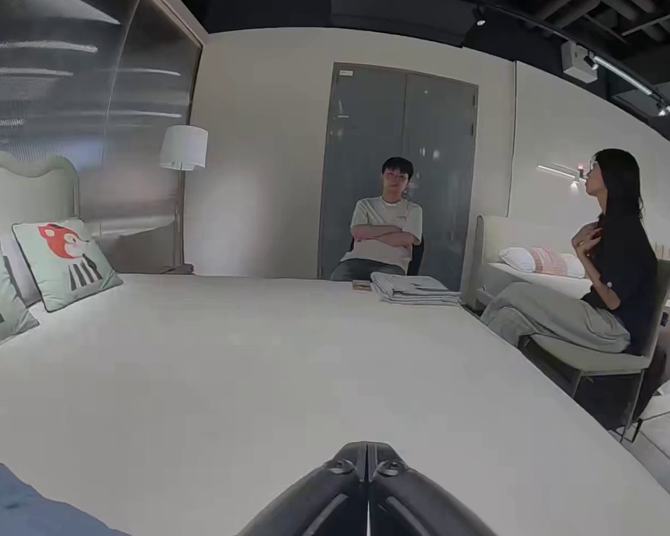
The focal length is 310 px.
[request] What distance is point [570, 131] from the camera at?
[reply] 2.63m
[request] What distance is point [532, 186] from the camera at?
[reply] 2.77m
[request] What distance is point [646, 258] from the camera at?
[reply] 0.71m
[request] What distance is point [313, 154] from the camera at?
[reply] 2.81m
[request] What distance is point [201, 112] from the camera at?
[reply] 2.74m
